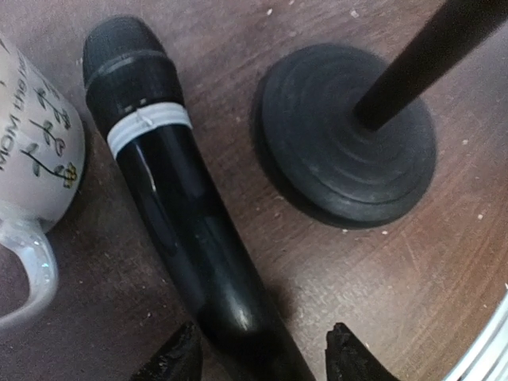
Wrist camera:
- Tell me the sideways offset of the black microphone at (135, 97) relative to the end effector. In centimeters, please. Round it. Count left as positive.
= +5
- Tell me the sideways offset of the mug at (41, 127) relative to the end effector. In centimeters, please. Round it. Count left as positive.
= +9
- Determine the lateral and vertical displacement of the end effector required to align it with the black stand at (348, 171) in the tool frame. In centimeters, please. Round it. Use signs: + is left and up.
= (-4, +5)
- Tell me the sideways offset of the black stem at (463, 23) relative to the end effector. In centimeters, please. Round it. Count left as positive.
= -5
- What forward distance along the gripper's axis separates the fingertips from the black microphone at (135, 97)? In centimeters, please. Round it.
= 4
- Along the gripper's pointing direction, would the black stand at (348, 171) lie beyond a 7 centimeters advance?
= No.
